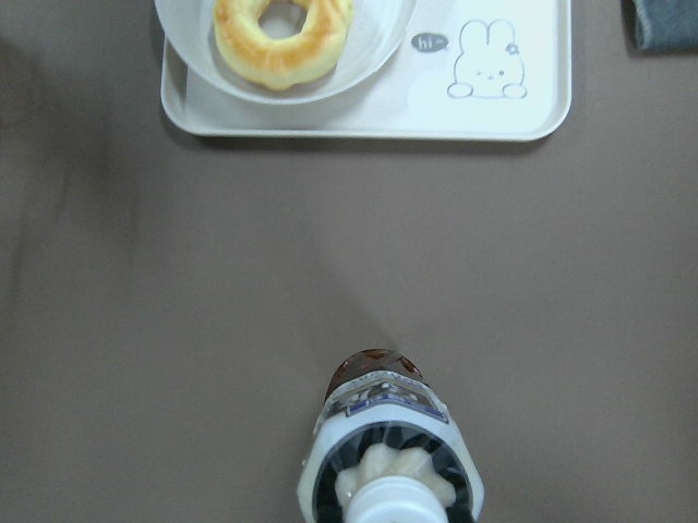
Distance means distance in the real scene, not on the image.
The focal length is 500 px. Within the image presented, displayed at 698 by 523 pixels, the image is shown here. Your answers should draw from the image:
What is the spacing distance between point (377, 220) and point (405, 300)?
64 mm

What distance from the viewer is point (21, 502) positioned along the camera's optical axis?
1.221 feet

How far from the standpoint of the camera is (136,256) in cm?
38.6

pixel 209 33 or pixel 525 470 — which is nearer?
pixel 525 470

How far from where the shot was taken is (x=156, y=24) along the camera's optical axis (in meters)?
0.405

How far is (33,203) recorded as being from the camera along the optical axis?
0.393 metres

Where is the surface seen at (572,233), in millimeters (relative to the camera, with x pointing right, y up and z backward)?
(166, 20, -377)

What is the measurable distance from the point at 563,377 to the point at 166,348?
294 millimetres

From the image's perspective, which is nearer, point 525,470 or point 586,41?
point 525,470

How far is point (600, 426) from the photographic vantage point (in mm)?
363

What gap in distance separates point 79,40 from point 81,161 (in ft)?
0.329

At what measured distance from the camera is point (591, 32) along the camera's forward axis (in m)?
0.392

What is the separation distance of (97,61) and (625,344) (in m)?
0.461

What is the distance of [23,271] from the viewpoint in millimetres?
388

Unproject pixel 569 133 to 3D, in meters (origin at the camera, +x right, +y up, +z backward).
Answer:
(0.167, 0.097, -0.384)

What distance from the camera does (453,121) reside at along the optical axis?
0.386m

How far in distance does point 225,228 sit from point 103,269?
3.89 inches

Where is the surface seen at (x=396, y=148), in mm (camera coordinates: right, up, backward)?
(35, 86, -388)

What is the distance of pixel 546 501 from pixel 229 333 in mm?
260

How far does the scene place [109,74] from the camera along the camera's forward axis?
0.401 m
